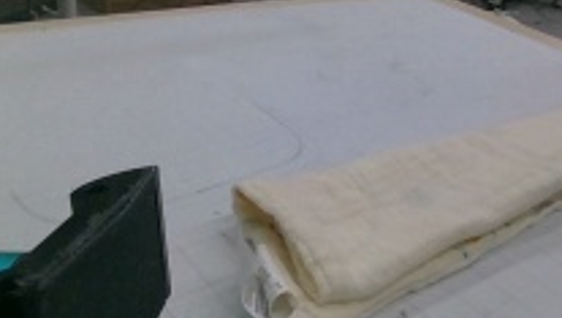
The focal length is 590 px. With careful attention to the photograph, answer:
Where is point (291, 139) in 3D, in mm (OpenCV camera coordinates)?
(7, -10, 332)

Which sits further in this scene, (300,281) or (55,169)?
(55,169)

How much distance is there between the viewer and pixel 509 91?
43.0 cm

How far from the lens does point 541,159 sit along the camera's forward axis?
0.293 m

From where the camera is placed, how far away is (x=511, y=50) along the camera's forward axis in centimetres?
51.3

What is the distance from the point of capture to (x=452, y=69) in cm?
45.5

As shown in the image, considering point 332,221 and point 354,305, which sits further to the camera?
point 332,221

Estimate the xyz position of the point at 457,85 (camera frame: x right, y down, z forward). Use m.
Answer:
(0.131, -0.054, 0.426)

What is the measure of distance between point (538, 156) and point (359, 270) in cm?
13.9

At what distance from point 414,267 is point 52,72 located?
10.29 inches

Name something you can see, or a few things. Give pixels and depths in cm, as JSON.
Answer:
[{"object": "cloth", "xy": [460, 199], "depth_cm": 26.2}]

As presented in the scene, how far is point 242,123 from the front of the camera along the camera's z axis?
34.3 cm

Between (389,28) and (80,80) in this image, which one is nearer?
(80,80)

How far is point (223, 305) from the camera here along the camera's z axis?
0.218m

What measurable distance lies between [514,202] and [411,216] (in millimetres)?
51

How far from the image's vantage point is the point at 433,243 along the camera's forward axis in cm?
23.4

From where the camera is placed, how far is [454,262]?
0.795ft

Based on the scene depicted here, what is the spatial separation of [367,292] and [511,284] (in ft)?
0.229
